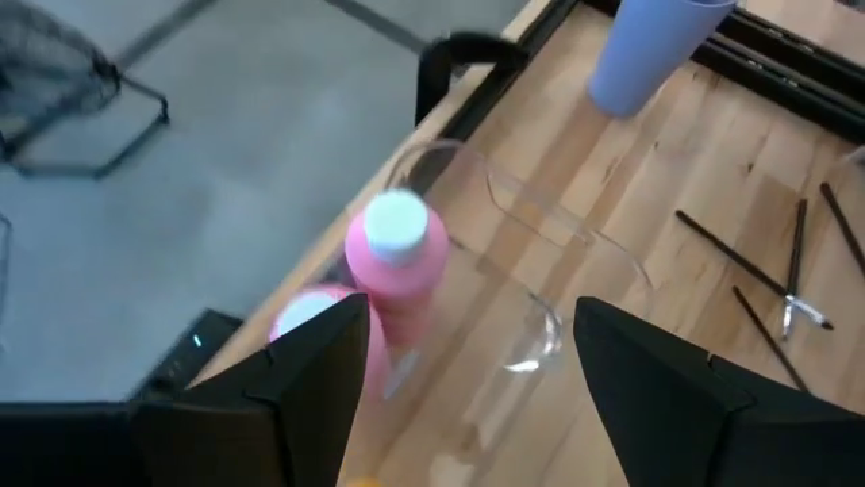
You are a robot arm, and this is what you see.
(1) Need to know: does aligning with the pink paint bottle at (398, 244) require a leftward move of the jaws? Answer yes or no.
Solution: Yes
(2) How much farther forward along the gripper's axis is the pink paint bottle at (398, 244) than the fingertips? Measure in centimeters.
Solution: 7.3
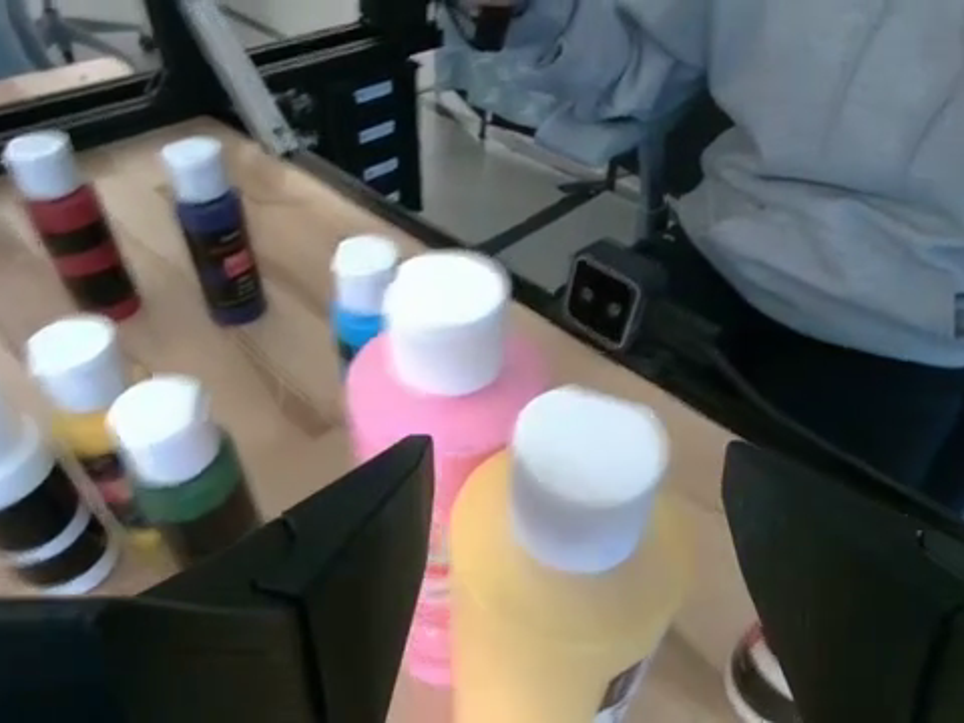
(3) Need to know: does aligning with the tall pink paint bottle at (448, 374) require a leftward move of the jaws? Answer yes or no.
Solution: Yes
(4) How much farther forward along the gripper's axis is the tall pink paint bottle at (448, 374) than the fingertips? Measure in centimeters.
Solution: 3.9
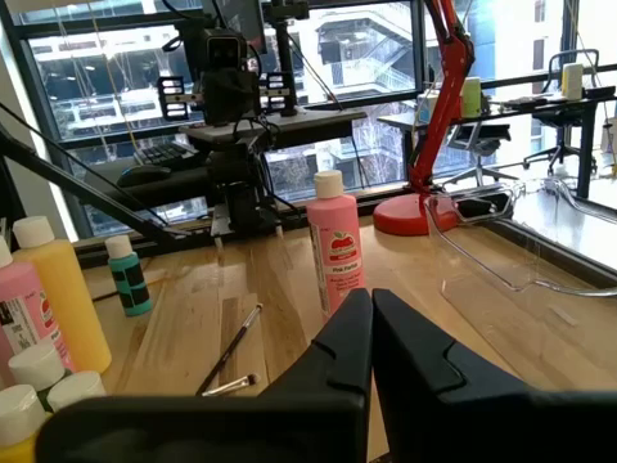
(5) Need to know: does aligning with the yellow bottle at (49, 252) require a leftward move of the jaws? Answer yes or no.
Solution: Yes
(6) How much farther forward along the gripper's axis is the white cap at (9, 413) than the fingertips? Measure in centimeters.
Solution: 8.2
